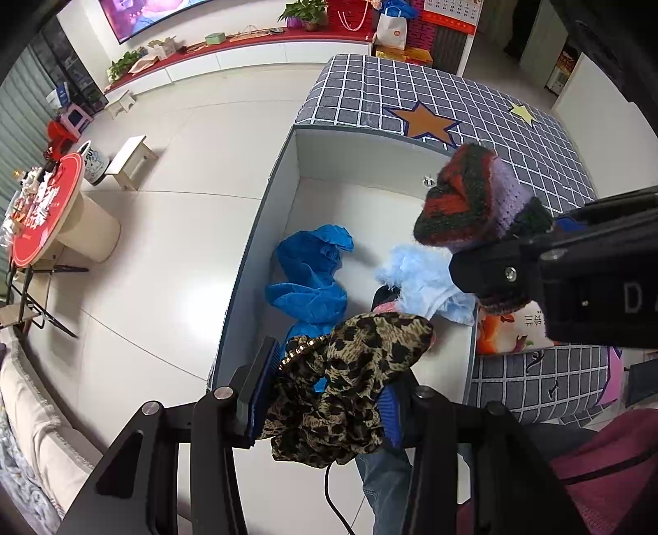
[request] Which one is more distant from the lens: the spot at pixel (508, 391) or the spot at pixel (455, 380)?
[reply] The spot at pixel (508, 391)
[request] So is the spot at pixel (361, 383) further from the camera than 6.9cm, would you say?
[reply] Yes
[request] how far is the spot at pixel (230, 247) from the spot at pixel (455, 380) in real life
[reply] Approximately 91.0cm
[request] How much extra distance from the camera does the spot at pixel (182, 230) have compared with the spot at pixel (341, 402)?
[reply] Approximately 87.3cm
